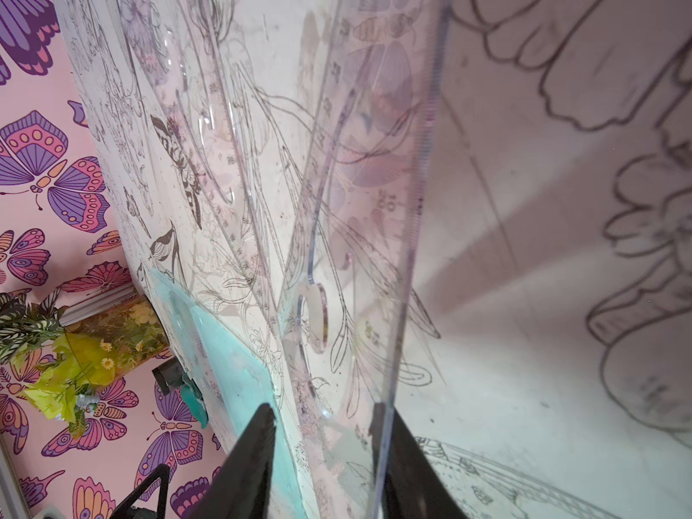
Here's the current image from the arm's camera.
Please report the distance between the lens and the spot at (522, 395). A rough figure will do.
9 centimeters
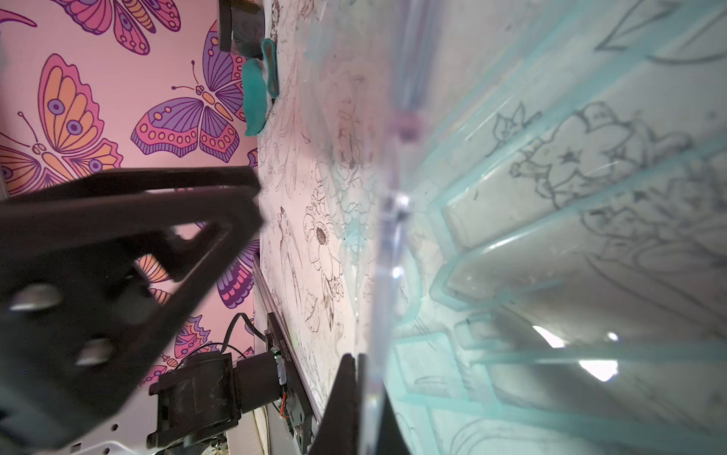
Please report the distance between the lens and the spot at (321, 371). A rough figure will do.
27 centimeters
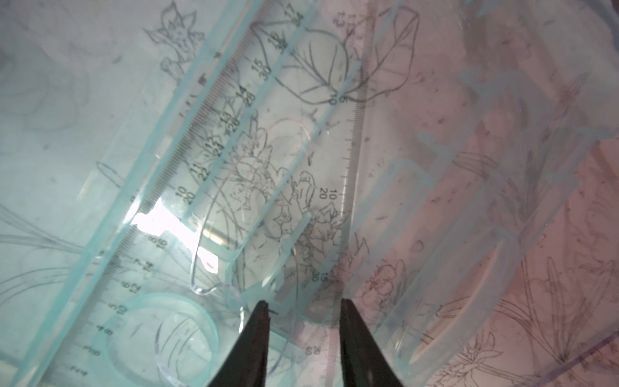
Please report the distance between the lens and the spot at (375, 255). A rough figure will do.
10 centimeters
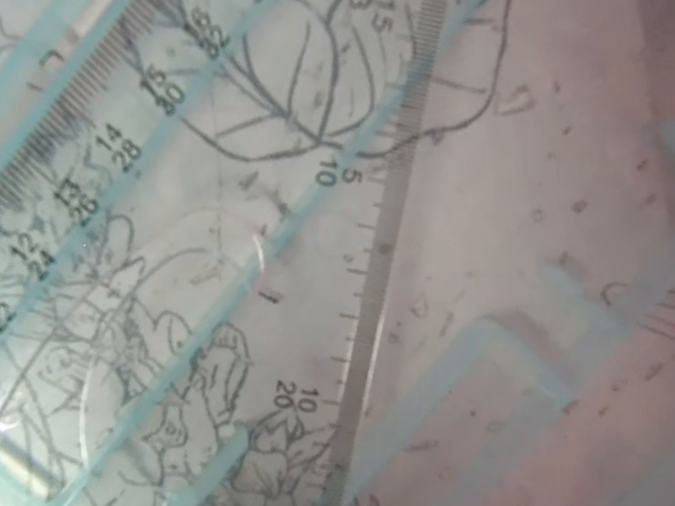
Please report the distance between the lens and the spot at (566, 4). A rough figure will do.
12 centimeters
